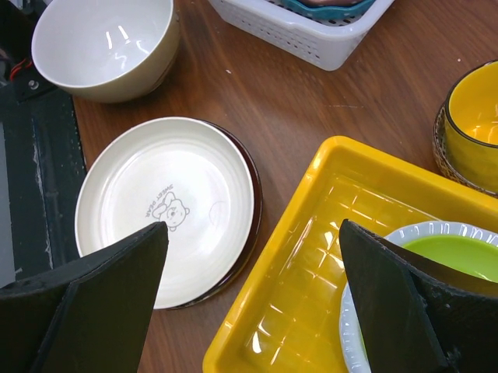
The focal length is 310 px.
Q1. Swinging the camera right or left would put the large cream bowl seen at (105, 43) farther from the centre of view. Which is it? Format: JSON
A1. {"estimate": "right"}

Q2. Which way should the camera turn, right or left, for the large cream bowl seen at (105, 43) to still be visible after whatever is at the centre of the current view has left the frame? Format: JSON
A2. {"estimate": "left"}

